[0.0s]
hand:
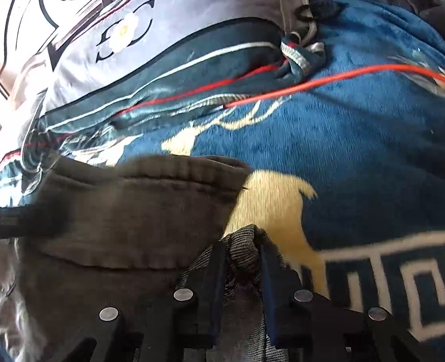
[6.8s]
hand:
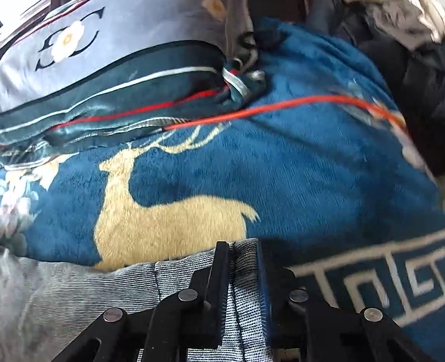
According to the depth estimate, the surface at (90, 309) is 0.13 meters from the camera.
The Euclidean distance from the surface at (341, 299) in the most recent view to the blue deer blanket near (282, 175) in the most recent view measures 0.11 meters.
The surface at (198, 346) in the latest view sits 0.06 meters from the camera.
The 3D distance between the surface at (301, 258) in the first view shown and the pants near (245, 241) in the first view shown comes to 0.05 meters.
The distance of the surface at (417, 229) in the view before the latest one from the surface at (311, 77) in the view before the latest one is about 0.19 meters.
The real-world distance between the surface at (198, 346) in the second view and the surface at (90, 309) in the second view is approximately 0.11 meters.
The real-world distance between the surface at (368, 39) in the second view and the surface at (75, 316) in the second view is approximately 0.57 meters.
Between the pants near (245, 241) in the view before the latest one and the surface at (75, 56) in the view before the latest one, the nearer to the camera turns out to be the pants near (245, 241) in the view before the latest one.
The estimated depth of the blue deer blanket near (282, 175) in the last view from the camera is 0.20 meters.
